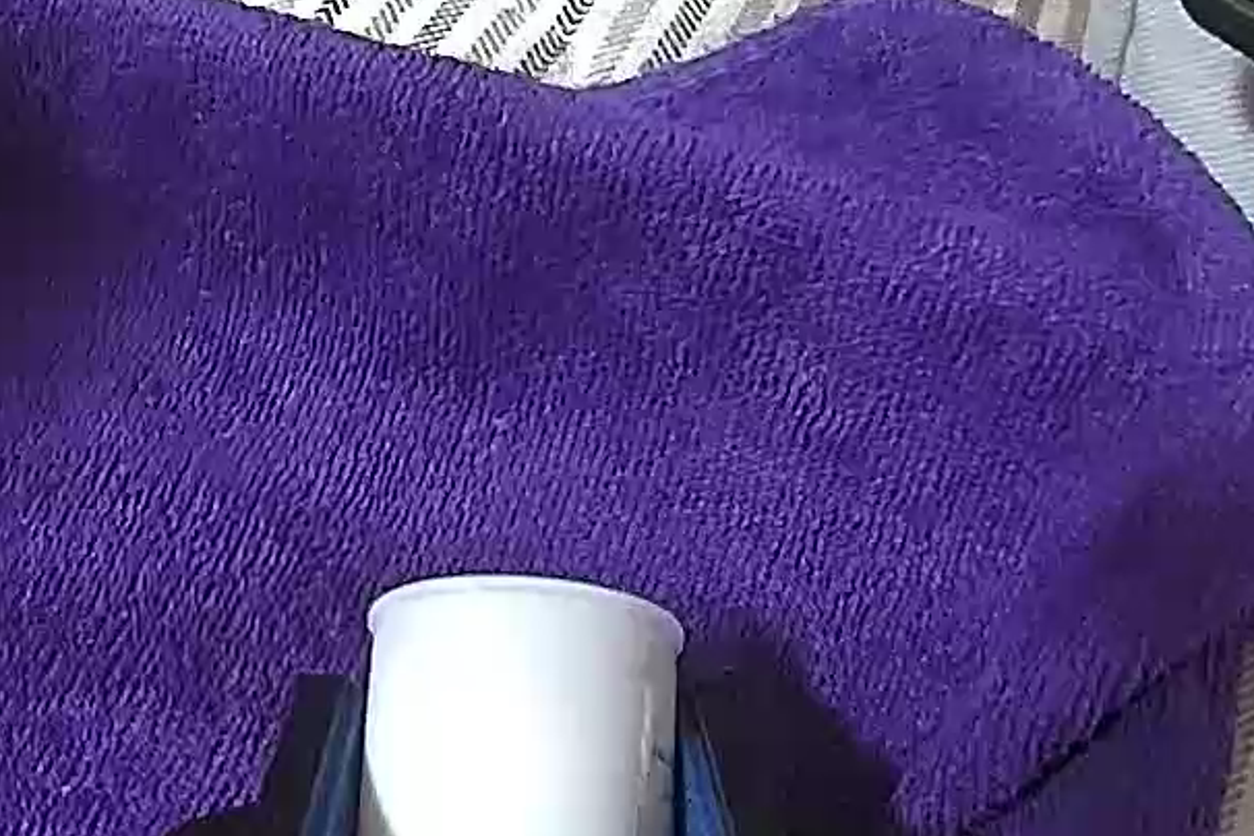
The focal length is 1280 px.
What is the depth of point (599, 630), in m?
0.105
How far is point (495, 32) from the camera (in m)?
0.185
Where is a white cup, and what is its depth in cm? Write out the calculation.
Pixel: (520, 708)
Opposite edges: (364, 759), (674, 773)
Size in the image = √((674 − 364)² + (773 − 759)²) = 310 px
Real size ≈ 2.6 cm
Depth = focal length × real size / size in the image = 1280 × 2.6 / 310 = 10.7 cm
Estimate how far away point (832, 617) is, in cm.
12.5
